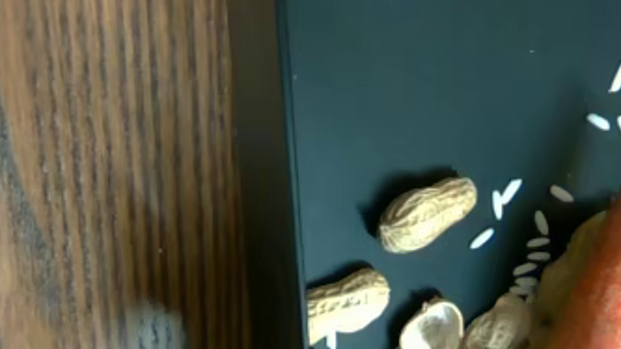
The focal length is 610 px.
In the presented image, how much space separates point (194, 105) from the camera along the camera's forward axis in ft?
0.382

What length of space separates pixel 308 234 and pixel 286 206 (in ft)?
0.041

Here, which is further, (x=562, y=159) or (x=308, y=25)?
(x=562, y=159)

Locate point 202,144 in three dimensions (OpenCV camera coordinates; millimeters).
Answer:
(-21, -6, 118)

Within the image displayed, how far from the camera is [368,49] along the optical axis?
0.418 feet

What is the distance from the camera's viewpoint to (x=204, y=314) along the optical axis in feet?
0.406

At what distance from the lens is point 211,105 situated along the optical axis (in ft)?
0.386

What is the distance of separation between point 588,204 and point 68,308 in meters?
0.124

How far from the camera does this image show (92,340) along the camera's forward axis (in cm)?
11.5

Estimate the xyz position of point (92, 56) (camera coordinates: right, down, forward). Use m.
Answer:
(-0.040, -0.021, 0.107)

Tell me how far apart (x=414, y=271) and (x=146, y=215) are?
62 millimetres

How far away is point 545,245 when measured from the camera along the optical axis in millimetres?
155

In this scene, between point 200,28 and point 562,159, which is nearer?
point 200,28

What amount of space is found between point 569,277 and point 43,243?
0.117 meters

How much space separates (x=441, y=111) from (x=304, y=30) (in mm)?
36

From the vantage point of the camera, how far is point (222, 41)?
0.383ft

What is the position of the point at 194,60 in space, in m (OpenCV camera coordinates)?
(-0.022, -0.022, 0.115)

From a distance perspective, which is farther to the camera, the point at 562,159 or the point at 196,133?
the point at 562,159

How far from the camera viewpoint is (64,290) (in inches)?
4.37

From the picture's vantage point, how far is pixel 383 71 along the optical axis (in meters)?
0.130
